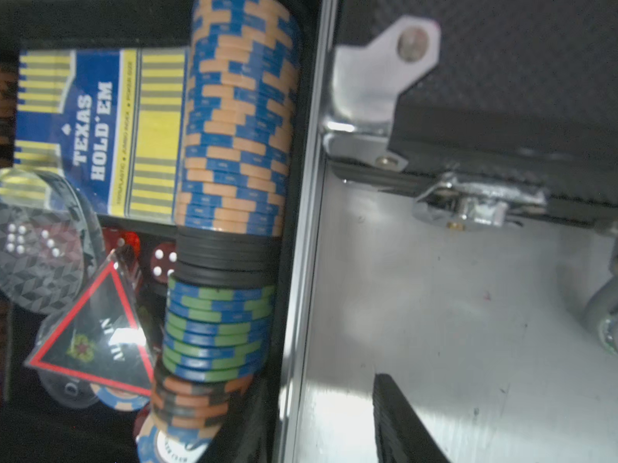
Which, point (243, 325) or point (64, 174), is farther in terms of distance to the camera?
point (64, 174)

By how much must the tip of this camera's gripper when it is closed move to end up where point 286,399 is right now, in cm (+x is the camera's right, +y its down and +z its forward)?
(-0.8, 0.8, 0.5)

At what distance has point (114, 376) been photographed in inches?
4.60

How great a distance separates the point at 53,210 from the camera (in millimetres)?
110

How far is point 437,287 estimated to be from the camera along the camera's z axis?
4.53 inches

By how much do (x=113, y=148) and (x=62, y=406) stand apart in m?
0.139

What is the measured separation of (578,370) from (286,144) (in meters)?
0.142

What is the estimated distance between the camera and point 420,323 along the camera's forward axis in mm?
116

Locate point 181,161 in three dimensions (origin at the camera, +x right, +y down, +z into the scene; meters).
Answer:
(-0.047, -0.024, 0.093)

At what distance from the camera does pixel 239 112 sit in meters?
0.085

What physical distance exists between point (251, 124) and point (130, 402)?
0.436 ft

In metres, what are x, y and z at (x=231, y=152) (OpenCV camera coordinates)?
(-0.027, -0.025, 0.087)

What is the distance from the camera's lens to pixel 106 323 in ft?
0.382

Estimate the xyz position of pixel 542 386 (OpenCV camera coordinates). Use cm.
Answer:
(9.4, 5.9, 11.0)

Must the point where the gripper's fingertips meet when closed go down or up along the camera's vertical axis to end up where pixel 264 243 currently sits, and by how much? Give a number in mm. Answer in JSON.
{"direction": "up", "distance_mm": 49}

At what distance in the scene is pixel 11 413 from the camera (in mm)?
132

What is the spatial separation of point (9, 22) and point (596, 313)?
0.261m

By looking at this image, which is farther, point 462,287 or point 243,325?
point 462,287

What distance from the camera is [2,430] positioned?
126 millimetres

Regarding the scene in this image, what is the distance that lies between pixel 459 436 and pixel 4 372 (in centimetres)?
23.9

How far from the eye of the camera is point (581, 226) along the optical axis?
0.104 meters

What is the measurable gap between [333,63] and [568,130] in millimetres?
49

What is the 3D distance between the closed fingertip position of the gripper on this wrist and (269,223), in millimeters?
57

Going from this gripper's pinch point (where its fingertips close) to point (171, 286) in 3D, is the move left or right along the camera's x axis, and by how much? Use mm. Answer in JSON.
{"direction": "left", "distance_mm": 50}
